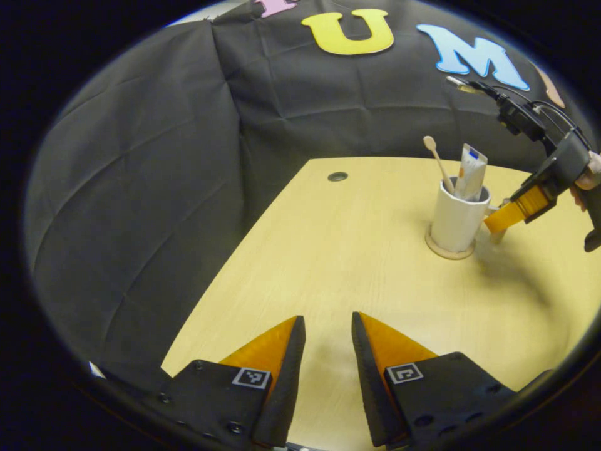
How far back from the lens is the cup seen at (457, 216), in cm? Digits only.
21.8
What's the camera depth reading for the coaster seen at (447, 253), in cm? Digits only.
26.3
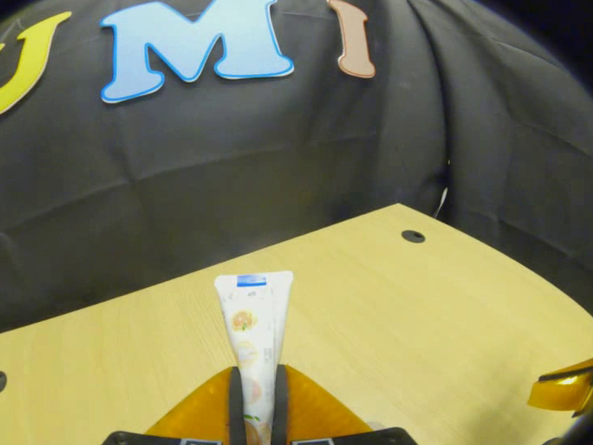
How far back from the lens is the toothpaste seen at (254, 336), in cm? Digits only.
12.2
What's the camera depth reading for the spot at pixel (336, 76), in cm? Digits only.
53.9
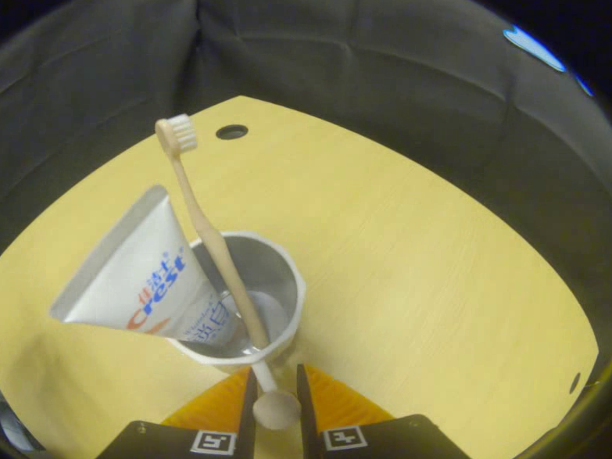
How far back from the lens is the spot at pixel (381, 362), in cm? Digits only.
24.7
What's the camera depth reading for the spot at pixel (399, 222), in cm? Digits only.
38.8
